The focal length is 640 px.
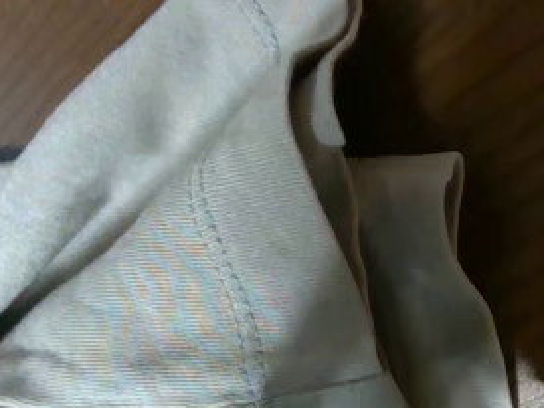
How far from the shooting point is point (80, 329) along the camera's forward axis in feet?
0.471

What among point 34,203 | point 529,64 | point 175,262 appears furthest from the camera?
point 34,203

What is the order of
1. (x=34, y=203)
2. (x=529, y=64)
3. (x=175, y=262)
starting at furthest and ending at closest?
(x=34, y=203)
(x=175, y=262)
(x=529, y=64)

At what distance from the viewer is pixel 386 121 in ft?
0.377

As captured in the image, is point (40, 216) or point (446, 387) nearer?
point (446, 387)

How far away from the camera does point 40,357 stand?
15.3cm

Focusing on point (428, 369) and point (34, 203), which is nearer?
point (428, 369)

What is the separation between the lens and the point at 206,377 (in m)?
0.127

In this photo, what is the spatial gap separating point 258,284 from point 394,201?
0.029m

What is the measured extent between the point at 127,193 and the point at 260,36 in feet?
0.151

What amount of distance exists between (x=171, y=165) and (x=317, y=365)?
0.172ft

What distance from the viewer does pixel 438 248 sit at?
0.106 meters

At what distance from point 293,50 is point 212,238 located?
37 mm

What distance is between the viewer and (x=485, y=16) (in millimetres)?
102

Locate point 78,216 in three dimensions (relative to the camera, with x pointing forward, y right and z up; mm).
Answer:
(150, -42, -3)

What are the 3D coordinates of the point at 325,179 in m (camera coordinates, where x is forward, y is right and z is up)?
(0.111, 0.010, 0.004)

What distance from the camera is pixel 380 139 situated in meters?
0.116

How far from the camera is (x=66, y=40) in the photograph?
16.0 cm

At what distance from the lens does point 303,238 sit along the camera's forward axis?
11.1 centimetres

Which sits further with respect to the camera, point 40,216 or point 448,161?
point 40,216

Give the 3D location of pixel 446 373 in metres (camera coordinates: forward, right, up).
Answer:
(0.110, 0.031, -0.030)

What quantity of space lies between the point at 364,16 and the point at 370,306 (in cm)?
5.1

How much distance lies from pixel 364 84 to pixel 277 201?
0.027m
